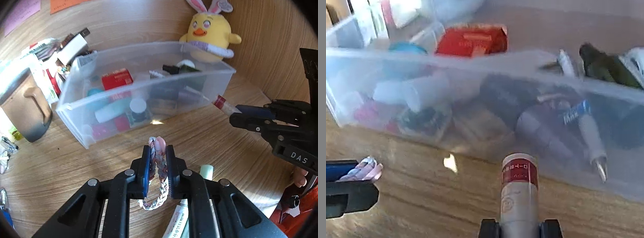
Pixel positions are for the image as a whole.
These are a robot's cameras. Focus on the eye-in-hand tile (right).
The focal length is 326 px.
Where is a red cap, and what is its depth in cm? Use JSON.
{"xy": [520, 169], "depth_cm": 13.6}
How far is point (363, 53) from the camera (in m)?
0.18
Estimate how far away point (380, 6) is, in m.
0.25
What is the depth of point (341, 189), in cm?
14.9
